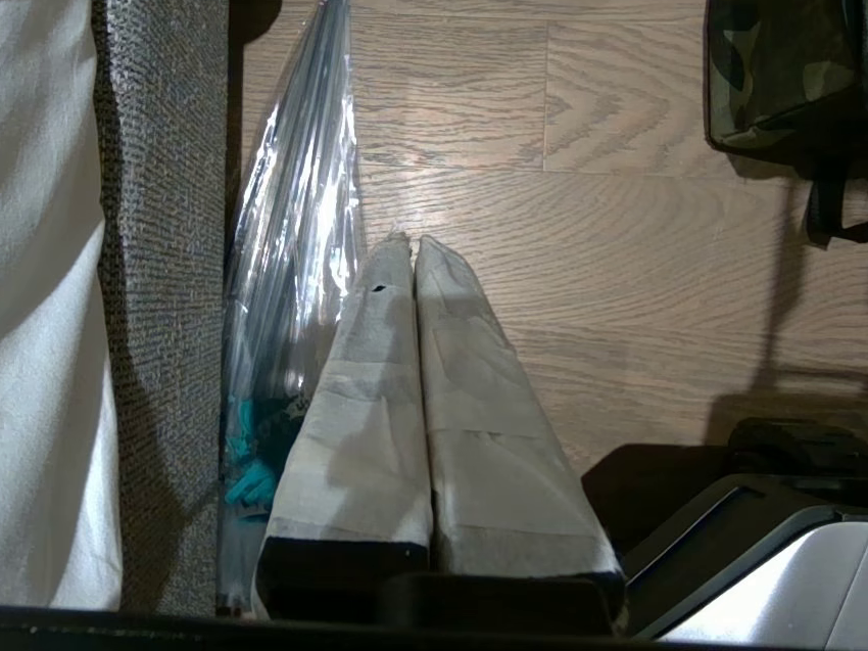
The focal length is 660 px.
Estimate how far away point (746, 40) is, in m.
0.512
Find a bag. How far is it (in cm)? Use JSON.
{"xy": [853, 8], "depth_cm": 40.7}
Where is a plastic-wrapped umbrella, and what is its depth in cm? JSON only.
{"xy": [290, 274], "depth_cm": 52.6}
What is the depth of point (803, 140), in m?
0.495
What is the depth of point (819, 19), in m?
0.432
